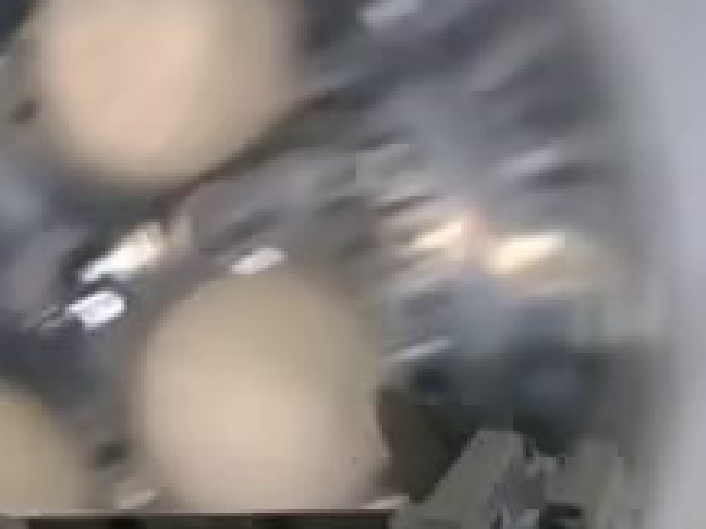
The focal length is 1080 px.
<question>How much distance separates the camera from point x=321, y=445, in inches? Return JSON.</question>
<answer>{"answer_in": 11.7}</answer>
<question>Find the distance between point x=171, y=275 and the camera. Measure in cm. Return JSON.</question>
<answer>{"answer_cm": 31.7}</answer>
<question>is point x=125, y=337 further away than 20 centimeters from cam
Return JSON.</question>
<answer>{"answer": true}</answer>
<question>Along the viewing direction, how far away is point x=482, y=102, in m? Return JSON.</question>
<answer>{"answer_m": 0.337}</answer>
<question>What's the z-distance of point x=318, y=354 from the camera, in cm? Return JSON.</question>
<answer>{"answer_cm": 30.0}</answer>
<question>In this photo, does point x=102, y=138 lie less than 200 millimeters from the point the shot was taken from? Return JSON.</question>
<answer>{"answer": false}</answer>
